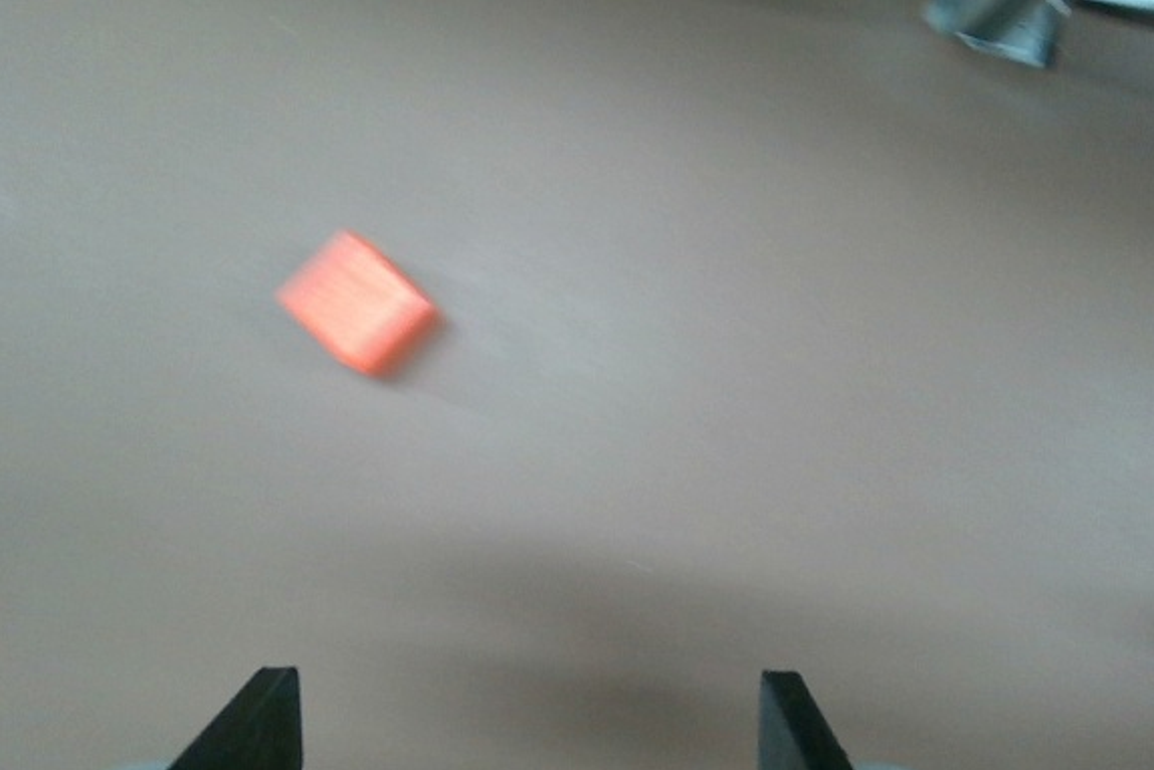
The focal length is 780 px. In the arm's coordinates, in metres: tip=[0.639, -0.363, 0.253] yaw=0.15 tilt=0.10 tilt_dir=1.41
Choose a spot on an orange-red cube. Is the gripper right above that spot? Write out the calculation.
Orange-red cube: pixel (348, 294)
Where the gripper would land: (549, 511)
Offset right in the picture ~ -0.095 m
Offset up in the picture ~ 0.113 m
Picture right, in the arm's axes = (cos(yaw), sin(yaw)) = (cos(0.15), sin(0.15)) = (0.989, 0.149)
Picture up, in the arm's axes = (-sin(yaw), cos(yaw)) = (-0.149, 0.989)
Move = offset right * picture right + offset up * picture up = -0.095 * (0.989, 0.149) + 0.113 * (-0.149, 0.989) = (-0.111, 0.098) m
New position = tip + move = (0.639, -0.363) + (-0.111, 0.098) = (0.528, -0.265) m
Length of the move = sqrt((-0.111)**2 + 0.098**2) = 0.148 m
Lined up (within 0.02 m)? 0.148 >= 0.02, so no
